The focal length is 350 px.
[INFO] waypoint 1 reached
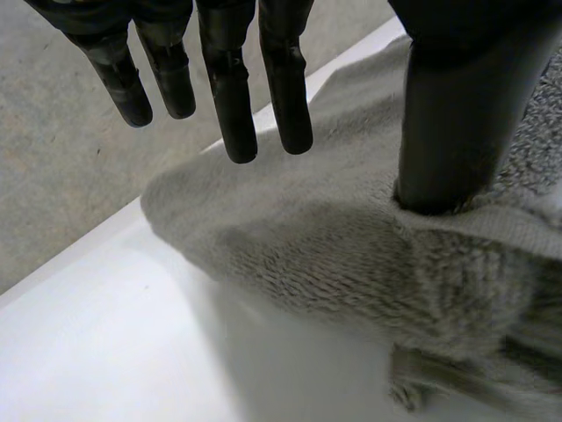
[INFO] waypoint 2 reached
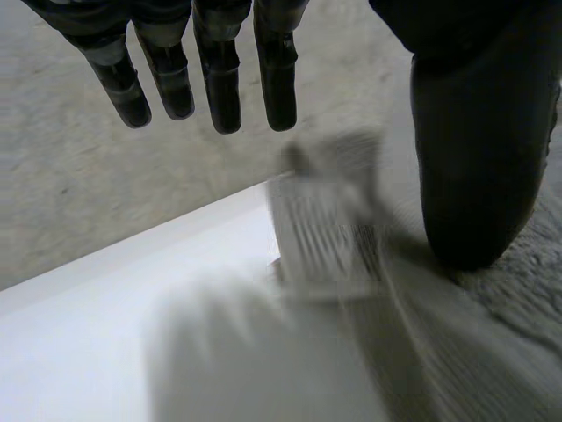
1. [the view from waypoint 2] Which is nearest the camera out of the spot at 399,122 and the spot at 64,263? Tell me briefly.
The spot at 64,263 is the nearer one.
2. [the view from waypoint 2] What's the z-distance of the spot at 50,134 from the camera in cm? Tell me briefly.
Its depth is about 48.2 cm.
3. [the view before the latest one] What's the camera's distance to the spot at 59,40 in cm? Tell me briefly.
Roughly 52.2 cm from the viewpoint.
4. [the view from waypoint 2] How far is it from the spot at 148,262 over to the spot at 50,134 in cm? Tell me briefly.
~23.9 cm
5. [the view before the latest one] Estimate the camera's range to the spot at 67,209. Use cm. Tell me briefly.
The spot at 67,209 sits about 57.3 cm away.
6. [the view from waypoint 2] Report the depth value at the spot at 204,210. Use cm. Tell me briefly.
Approximately 56.6 cm.
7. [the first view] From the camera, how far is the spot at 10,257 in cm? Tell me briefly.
55.0 cm from the camera.
